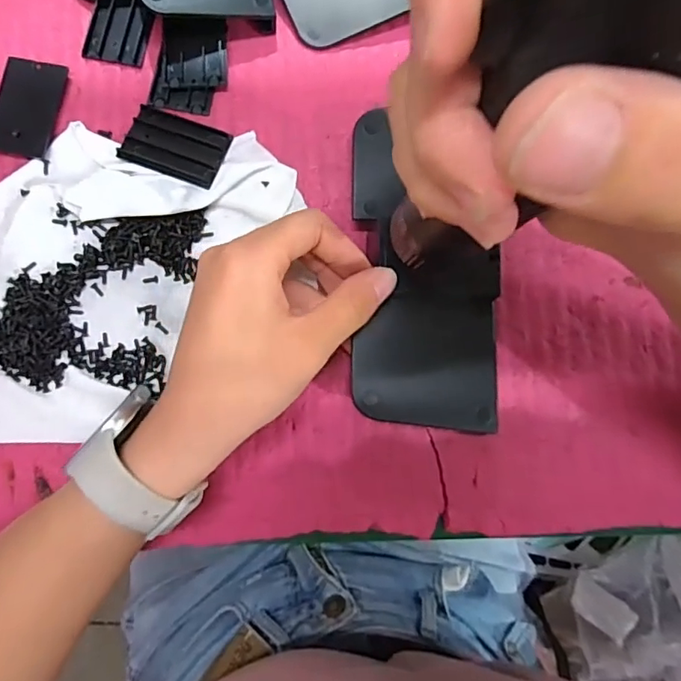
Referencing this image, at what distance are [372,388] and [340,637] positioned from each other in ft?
0.712

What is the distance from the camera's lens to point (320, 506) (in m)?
0.281

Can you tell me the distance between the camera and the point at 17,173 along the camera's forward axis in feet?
0.883

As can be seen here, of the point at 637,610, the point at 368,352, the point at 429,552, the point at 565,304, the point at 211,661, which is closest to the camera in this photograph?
the point at 368,352

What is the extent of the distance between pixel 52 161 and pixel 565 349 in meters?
0.295

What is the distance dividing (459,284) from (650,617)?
27.91 inches

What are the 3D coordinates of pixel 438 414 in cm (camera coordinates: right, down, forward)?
(4.5, 3.5, 27.1)

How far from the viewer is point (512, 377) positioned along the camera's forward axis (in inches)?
11.52

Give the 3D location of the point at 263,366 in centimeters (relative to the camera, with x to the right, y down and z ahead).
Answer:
(-3.2, 1.0, 21.6)

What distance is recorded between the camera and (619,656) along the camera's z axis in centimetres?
75.5

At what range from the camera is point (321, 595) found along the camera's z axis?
1.383 feet

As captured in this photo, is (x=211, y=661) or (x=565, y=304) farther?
(x=211, y=661)

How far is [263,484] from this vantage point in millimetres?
279

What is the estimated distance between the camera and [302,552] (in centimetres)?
45.5

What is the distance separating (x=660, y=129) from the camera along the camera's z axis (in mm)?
73

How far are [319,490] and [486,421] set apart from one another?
0.295 ft

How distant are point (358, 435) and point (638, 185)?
222 mm

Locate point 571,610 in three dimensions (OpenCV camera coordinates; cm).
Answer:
(30.1, 35.6, 79.4)

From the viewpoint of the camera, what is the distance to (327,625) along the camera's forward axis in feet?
1.303

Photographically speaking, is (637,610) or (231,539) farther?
(637,610)

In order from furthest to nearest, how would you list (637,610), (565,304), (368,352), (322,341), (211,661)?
(637,610) > (211,661) > (565,304) > (368,352) > (322,341)

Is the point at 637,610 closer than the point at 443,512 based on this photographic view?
No

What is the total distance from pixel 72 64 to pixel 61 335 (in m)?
0.155
